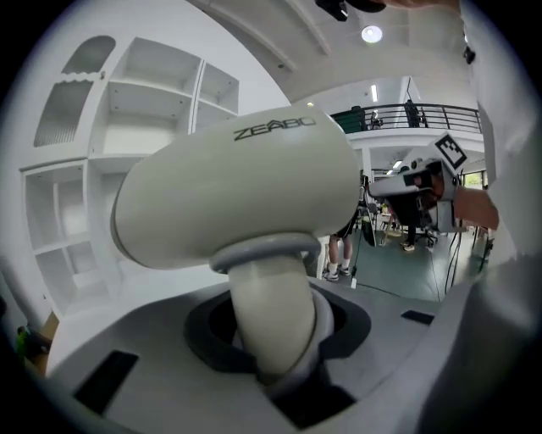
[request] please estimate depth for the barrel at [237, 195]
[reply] 54 millimetres
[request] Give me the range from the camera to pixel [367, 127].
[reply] 2858 millimetres
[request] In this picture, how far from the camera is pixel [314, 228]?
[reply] 70 millimetres
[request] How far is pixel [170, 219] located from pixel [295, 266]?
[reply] 71 millimetres
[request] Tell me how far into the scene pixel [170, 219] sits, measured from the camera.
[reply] 54 millimetres
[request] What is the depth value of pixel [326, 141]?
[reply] 55 millimetres
